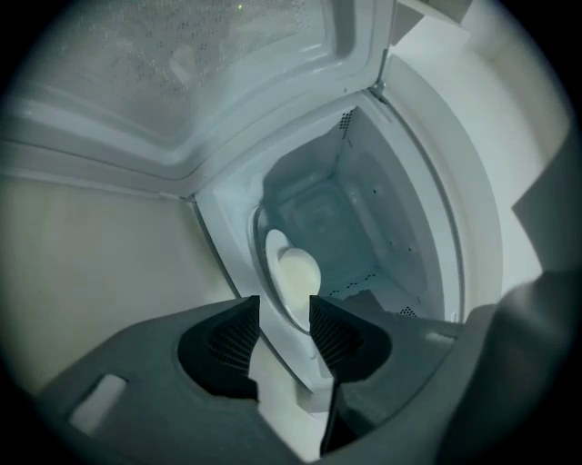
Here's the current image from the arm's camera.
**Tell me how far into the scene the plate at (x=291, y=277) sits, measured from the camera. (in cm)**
16.9 cm.

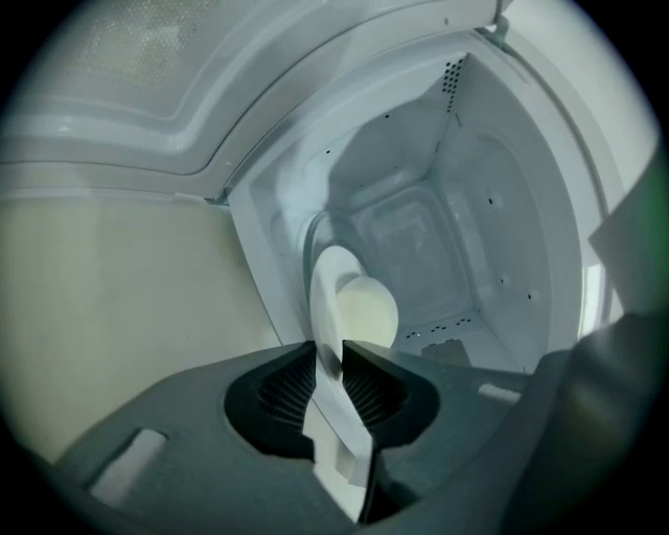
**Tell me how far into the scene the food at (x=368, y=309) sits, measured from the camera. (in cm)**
13.4 cm.

